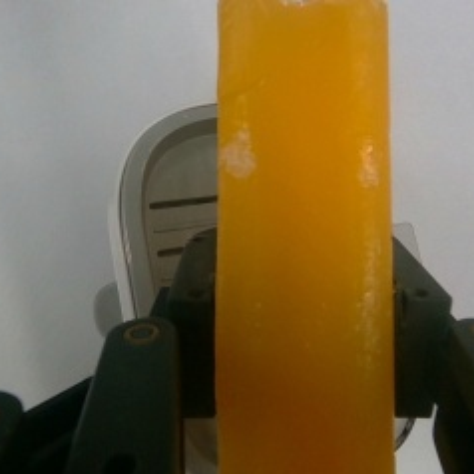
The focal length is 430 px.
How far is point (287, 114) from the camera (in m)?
0.069
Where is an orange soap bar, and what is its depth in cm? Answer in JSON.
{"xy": [303, 323], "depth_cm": 6.9}
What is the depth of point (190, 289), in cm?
8.2
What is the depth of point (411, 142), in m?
0.198
